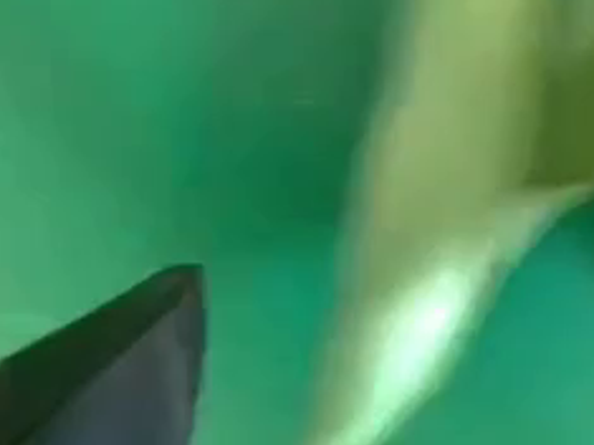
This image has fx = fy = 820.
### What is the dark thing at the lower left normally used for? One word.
Gripping

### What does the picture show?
A very blurry close-up of a shiny, pale yellow-green object against a green background, with a dark gripper finger at the lower left.

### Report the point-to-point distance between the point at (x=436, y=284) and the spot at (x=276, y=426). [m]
roughly 0.045 m

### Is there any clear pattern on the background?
No, blurry and plain

